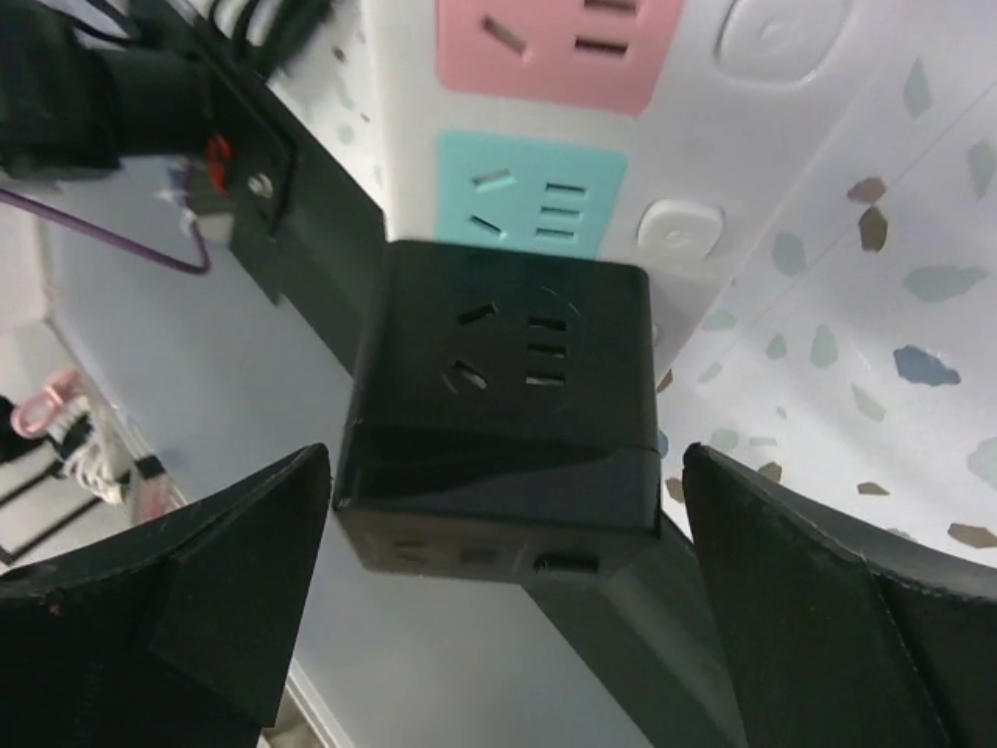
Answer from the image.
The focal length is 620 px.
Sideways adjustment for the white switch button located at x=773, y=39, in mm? My estimate is 38 mm to the right.
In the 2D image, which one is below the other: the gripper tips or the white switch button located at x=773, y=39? In the 2D image, the gripper tips are below the white switch button located at x=773, y=39.
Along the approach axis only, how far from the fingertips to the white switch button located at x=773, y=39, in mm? Something like 9 mm.
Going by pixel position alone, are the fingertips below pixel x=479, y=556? No.
